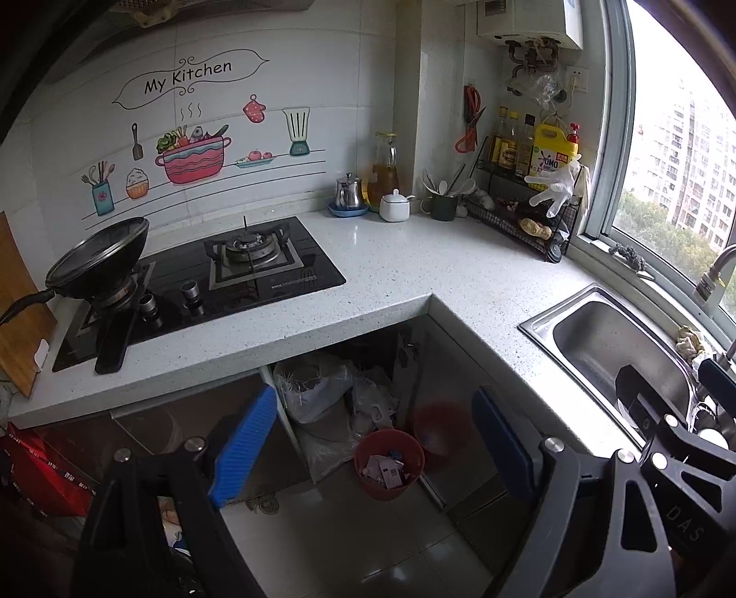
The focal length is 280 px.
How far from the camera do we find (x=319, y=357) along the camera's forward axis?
72.3 cm

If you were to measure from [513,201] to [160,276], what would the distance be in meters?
1.061

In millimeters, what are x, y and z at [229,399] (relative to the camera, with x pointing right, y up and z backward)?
(-274, -174, -470)

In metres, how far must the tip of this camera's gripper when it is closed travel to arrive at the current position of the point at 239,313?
0.410

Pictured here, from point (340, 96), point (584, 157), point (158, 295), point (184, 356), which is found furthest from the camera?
point (340, 96)

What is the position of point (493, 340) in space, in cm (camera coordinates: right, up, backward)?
(20.0, -5.3, -42.8)

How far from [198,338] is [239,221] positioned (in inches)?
19.54

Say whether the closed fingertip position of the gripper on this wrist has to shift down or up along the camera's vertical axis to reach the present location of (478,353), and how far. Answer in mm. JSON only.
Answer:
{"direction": "down", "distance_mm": 42}

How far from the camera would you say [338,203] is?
82.1 cm

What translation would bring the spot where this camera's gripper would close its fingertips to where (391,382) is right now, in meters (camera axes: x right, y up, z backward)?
(0.063, -0.197, -0.731)

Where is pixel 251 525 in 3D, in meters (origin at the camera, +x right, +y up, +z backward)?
(-0.438, -0.790, -0.721)

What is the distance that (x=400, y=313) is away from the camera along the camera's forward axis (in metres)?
0.520

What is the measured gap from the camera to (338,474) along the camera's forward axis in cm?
92.6

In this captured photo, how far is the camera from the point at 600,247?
2.010 ft

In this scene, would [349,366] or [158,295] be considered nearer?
[158,295]

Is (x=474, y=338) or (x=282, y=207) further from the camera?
(x=282, y=207)

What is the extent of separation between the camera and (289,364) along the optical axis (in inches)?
27.27

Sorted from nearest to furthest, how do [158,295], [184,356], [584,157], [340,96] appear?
[184,356] < [158,295] < [584,157] < [340,96]

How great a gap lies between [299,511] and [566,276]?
114.8 cm

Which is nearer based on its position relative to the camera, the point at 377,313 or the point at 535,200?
the point at 377,313

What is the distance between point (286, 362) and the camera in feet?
2.280

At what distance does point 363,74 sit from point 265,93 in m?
0.321

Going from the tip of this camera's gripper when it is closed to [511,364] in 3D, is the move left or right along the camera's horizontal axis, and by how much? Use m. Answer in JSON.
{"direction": "right", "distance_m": 0.216}

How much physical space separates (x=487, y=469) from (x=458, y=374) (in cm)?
24.6

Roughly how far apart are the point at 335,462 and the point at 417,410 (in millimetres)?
367

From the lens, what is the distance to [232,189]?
72.7 centimetres

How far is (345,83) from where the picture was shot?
2.206ft
